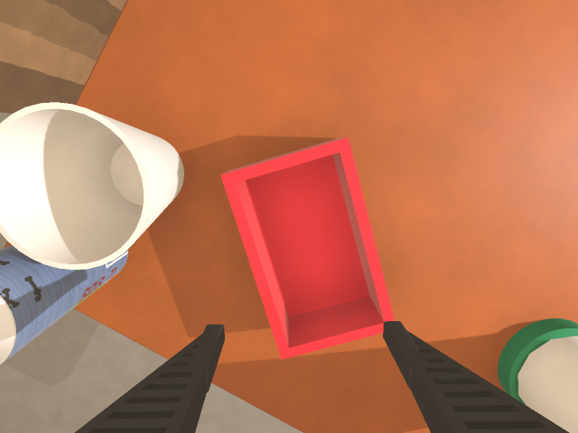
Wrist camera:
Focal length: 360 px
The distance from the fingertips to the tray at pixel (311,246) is 6.1 in.
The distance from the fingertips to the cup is 7.6 in.
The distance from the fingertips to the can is 5.7 in.
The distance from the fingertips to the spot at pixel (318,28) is 8.7 in.
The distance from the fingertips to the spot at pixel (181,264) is 7.3 in.
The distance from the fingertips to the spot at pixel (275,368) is 7.9 in.
